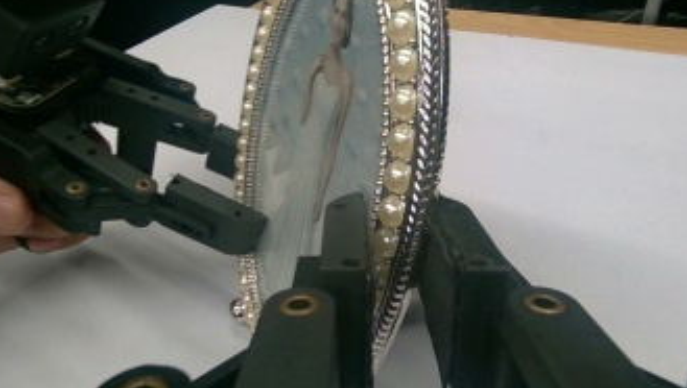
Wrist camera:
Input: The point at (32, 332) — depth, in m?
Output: 0.235 m.
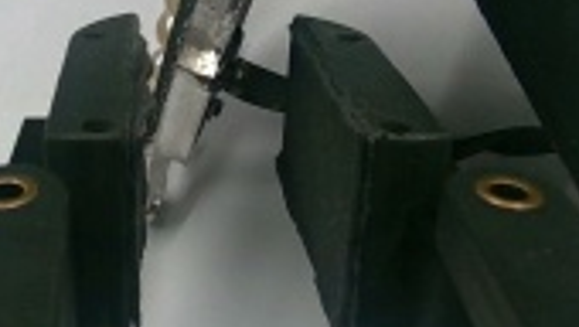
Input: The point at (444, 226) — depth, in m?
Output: 0.084 m.
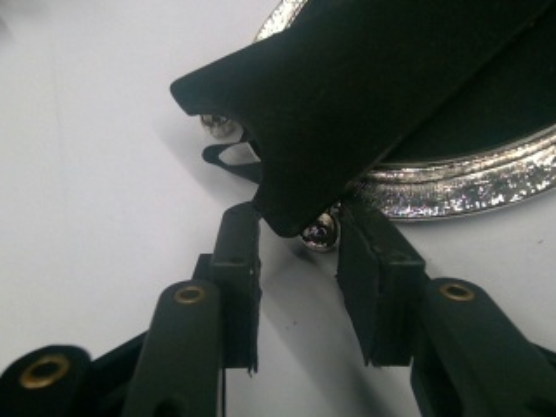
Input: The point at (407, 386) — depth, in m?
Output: 0.096 m.
